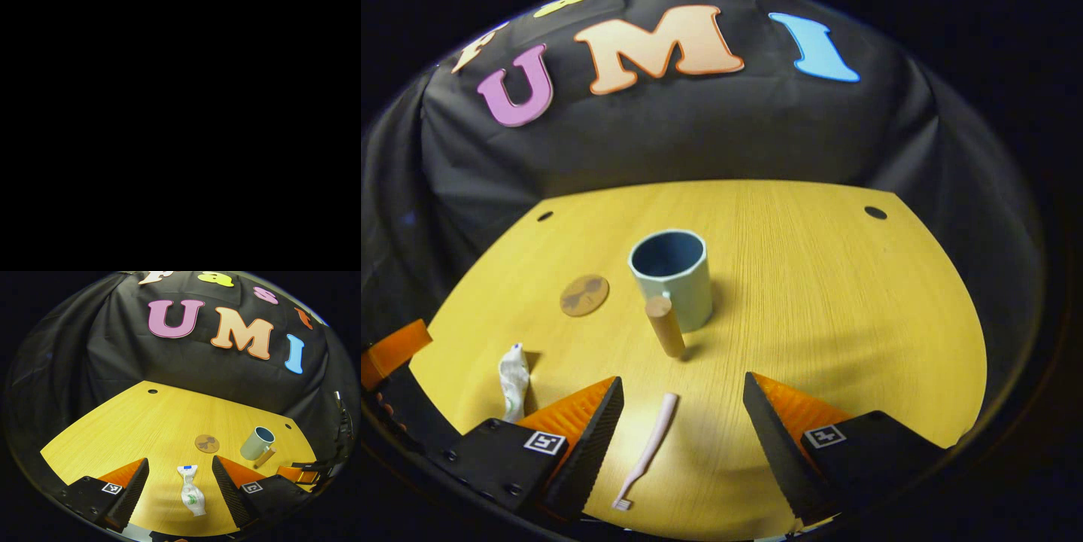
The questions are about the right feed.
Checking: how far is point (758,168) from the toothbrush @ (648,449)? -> 63.8 centimetres
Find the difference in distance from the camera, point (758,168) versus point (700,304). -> 31.7 centimetres
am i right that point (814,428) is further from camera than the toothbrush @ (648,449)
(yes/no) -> no
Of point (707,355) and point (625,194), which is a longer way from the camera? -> point (625,194)
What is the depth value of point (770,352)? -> 23.4 centimetres
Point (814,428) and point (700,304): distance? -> 17.6 centimetres
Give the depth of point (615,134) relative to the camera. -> 47.4 centimetres
